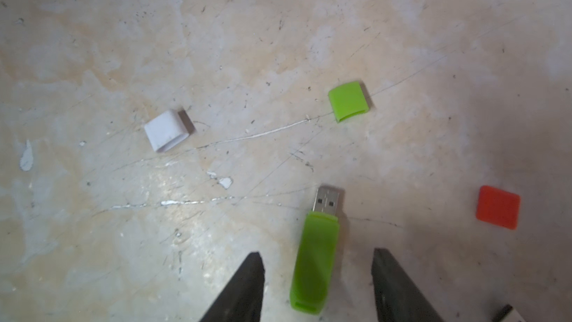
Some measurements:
* **grip width for the matching green cover at (348, 100):** 1.9 centimeters
* **true distance the white cover at (167, 130) to the matching green cover at (348, 100):** 10.2 centimeters
* **real distance the green usb drive at (315, 258) to the orange cover at (497, 208):** 9.7 centimeters
